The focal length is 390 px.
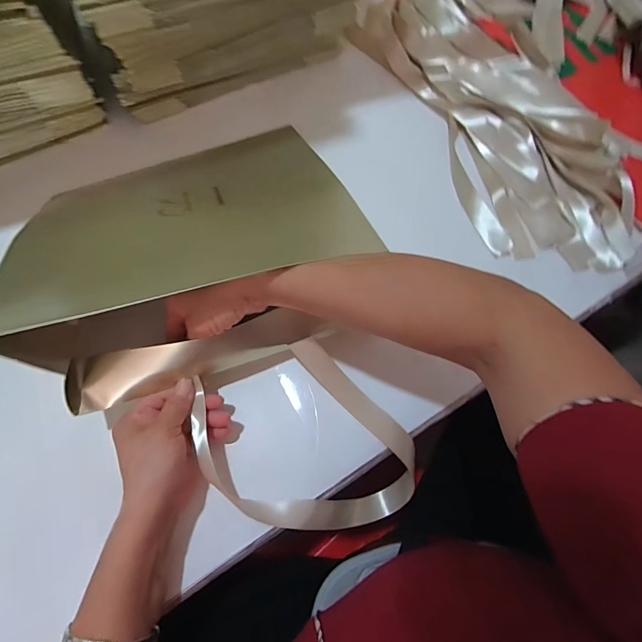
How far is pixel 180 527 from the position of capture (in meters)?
0.323

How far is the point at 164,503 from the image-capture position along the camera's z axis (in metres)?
0.301

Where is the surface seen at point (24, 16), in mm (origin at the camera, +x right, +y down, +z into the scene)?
(-274, -282, 358)

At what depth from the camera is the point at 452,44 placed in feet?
1.738

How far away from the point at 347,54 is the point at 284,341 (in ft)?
1.473

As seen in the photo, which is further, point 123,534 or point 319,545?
point 319,545

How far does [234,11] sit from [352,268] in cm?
37.7

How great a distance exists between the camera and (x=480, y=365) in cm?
26.9

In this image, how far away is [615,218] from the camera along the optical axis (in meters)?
0.442

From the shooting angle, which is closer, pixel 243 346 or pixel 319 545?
pixel 243 346

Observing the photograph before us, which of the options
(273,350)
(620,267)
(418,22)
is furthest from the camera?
(418,22)

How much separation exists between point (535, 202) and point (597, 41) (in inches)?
13.96

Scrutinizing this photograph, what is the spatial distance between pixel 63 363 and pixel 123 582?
0.165m

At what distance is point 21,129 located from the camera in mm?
467

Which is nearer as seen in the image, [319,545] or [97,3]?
[97,3]

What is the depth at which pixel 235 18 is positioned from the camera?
0.454m

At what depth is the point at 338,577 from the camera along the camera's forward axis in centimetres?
40.7

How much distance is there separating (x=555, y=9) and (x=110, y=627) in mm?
901

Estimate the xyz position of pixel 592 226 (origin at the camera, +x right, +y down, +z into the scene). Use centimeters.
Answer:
(31.8, -11.1, 45.3)

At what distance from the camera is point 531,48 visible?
536 mm

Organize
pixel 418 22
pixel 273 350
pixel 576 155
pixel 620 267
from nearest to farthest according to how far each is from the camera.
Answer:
pixel 273 350 < pixel 620 267 < pixel 576 155 < pixel 418 22

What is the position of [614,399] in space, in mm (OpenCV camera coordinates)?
(156, 42, 206)

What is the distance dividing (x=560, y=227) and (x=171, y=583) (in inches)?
20.65
